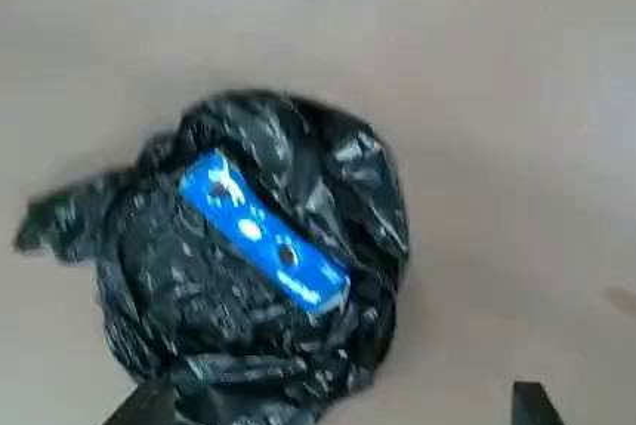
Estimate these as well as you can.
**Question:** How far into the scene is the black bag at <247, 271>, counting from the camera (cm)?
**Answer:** 60.7 cm.

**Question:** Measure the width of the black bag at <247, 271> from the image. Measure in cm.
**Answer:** 36.6 cm.

